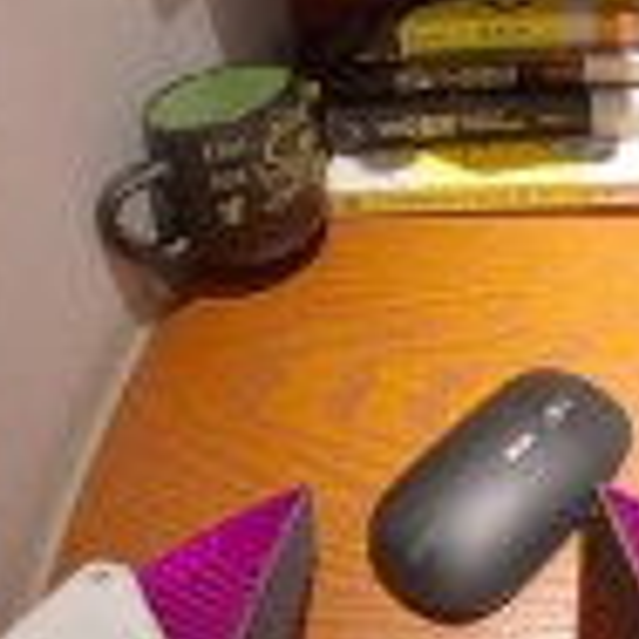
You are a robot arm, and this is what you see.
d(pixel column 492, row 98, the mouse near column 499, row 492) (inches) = 9
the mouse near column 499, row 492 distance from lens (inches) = 7
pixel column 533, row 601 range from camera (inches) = 7
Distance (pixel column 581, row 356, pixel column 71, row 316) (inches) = 9
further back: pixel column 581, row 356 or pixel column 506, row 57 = pixel column 506, row 57
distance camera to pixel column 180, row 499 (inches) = 9
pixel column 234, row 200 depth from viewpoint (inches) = 11
